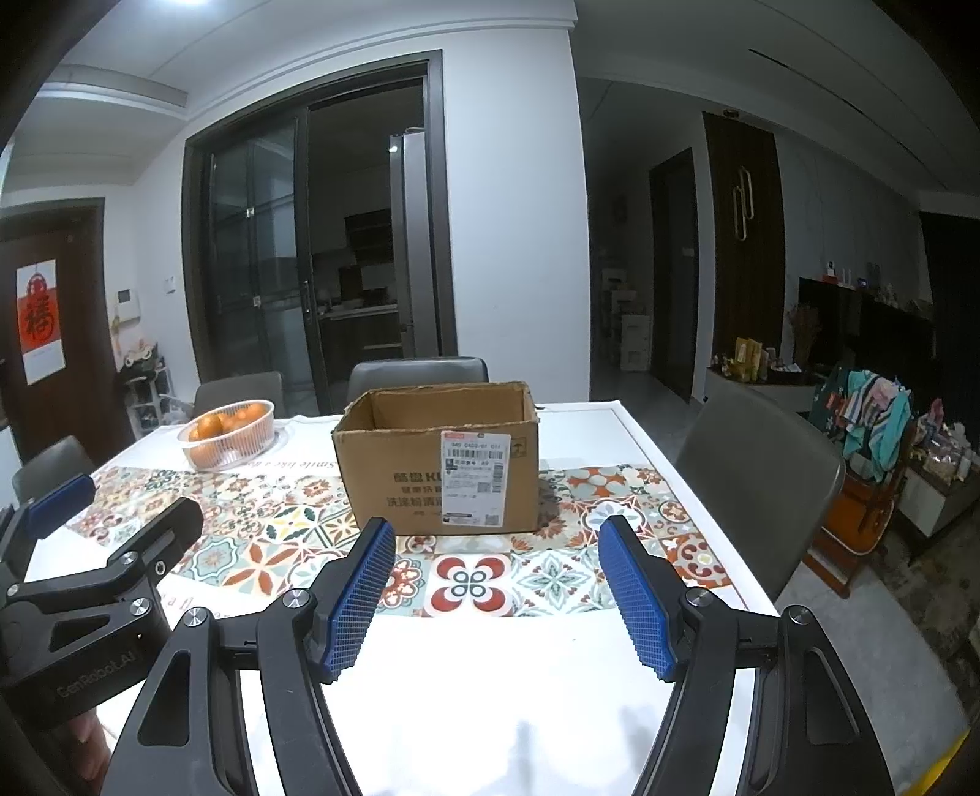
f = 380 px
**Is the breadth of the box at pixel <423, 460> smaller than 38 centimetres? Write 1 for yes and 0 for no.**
1

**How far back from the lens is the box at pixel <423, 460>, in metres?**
0.410

